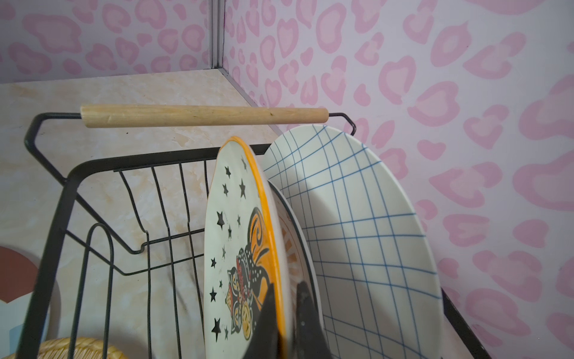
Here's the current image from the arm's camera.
Estimate how far from the lens point (458, 50) is. In cm, please. Write numbers in words.
Answer: Twenty-six centimetres.
Guess how far point (153, 123) is from the lens. In cm, please. Write numbers in words.
Answer: Eighteen centimetres.
camera to point (369, 173) distance pls
In cm, please. Write numbers in words.
Answer: Fifteen centimetres.
How far away does point (292, 103) sit from the point where this was shot? In cm, please. Write numbers in words.
Answer: Fifty-one centimetres.
